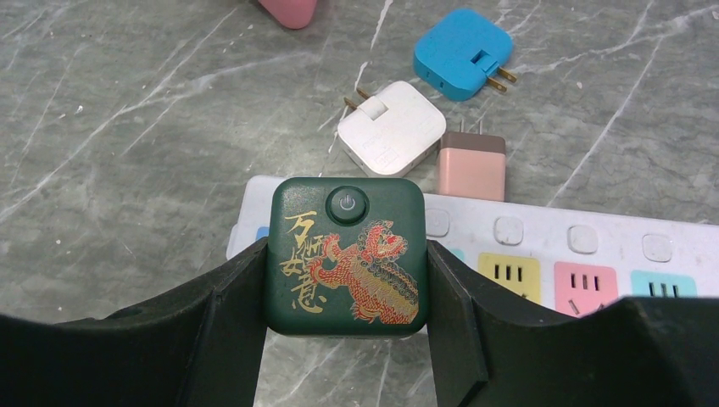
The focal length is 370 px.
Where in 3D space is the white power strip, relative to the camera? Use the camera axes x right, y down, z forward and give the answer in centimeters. (11.6, 3.2, 20.3)
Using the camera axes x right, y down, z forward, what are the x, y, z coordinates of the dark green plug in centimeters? (-0.7, 2.5, 12.3)
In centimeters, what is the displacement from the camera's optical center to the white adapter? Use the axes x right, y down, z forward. (1.6, -4.7, 24.7)
